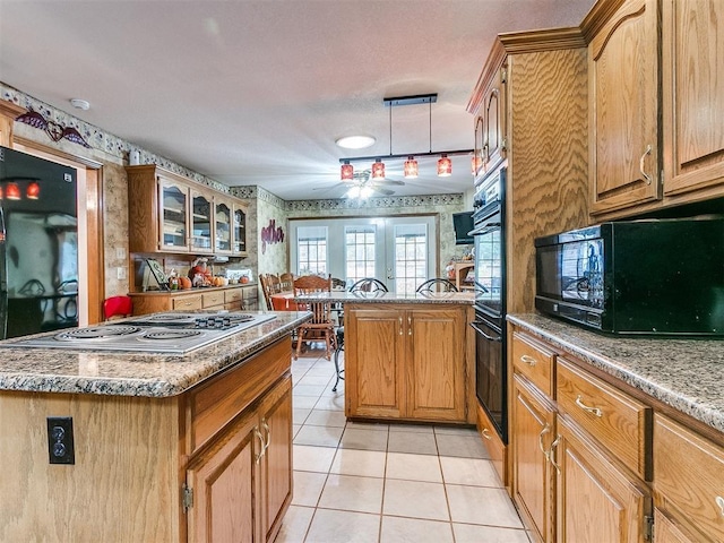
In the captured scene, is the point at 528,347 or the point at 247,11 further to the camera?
the point at 247,11

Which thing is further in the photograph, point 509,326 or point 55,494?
point 509,326

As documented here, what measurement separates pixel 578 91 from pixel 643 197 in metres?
0.67

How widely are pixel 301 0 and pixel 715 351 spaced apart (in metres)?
2.00

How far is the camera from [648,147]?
1.19 m

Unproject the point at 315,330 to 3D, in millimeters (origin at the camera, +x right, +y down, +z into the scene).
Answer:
(-583, 737, 4477)

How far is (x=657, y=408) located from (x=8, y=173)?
9.19 ft

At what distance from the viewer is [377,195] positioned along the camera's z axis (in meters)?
5.78

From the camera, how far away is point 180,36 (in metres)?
1.91

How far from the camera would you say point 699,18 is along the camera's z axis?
3.24ft

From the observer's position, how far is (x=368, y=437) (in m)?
2.33

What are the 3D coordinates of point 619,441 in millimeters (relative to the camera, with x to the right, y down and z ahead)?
(584, 387, 819)

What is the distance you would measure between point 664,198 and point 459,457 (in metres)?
1.64

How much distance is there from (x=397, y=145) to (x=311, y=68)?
167 centimetres

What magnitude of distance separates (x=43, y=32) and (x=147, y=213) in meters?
1.91

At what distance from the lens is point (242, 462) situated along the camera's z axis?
105 centimetres

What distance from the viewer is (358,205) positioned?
20.9 ft

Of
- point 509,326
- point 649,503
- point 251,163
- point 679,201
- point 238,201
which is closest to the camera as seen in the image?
point 649,503

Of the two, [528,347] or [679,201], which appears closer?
[679,201]

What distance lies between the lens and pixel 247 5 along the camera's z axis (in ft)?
5.49

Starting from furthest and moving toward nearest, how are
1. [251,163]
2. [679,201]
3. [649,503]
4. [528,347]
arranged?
[251,163] → [528,347] → [679,201] → [649,503]

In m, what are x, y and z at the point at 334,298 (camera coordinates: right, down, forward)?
(-0.19, 0.19, 2.52)

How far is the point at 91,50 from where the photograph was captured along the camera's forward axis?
2020 mm
